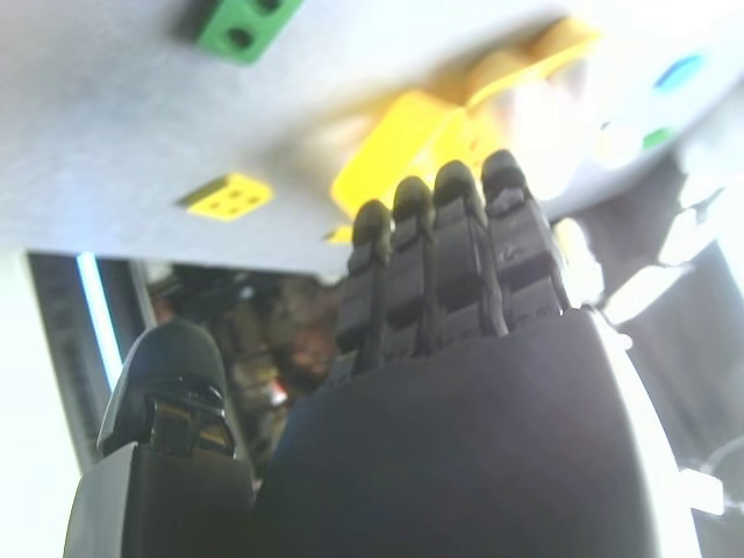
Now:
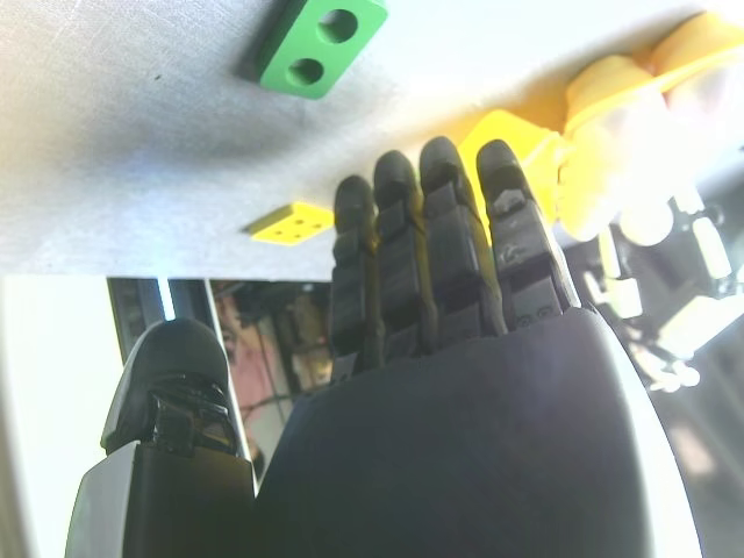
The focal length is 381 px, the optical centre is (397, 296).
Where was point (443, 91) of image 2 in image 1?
[362, 68]
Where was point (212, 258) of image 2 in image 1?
[146, 234]
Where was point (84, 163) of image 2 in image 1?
[23, 117]
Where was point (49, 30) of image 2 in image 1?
out of view
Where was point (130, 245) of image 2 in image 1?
[62, 214]
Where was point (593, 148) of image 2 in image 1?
[492, 124]
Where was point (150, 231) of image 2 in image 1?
[83, 199]
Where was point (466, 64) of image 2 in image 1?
[380, 44]
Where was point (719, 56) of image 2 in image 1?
[582, 46]
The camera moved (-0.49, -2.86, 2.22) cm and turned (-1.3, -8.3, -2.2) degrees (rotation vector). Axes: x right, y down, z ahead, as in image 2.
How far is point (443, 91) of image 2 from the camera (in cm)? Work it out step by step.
Match in image 1: (362, 68)
Lens distortion: small
Without the rotation = (362, 68) rotated by (1.3, 8.3, 2.2) degrees = (426, 56)
Shift in y = 56 - 91 = -35 px
Pixels from centre = 56 - 296 = -240 px
Depth = (focal length * move down - pixels from centre * move ahead) / shift = (381 * (-2.86) - (-240) * 2.22) / (-35) = (-1089.66 - (-532.8)) / (-35) = -556.86 / (-35) = 15.9 cm
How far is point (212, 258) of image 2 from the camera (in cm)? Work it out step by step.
Match in image 1: (146, 234)
Lens distortion: small
Without the rotation = (146, 234) rotated by (1.3, 8.3, 2.2) degrees = (220, 222)
Shift in y = 222 - 258 = -36 px
Pixels from centre = 222 - 296 = -74 px
Depth = (focal length * move down - pixels from centre * move ahead) / shift = (381 * (-2.86) - (-74) * 2.22) / (-36) = (-1089.66 - (-164.28)) / (-36) = -925.38 / (-36) = 25.7 cm
